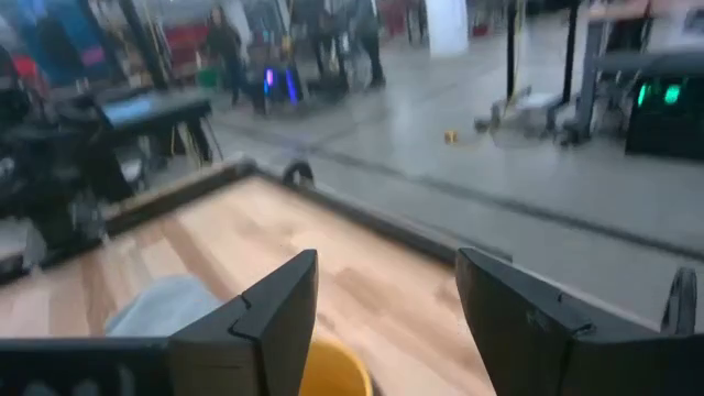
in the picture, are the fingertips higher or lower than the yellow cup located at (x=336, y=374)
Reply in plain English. In the picture, the fingertips appear higher than the yellow cup located at (x=336, y=374).
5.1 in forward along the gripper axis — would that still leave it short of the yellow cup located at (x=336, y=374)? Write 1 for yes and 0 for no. 0
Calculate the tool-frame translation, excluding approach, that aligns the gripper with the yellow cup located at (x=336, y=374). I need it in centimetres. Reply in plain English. The sideways and vertical offset from the gripper's axis to the yellow cup located at (x=336, y=374) is 2.1 cm left and 12.6 cm down.
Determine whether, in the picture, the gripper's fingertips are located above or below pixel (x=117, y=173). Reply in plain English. The gripper's fingertips appear below pixel (x=117, y=173) in the picture.
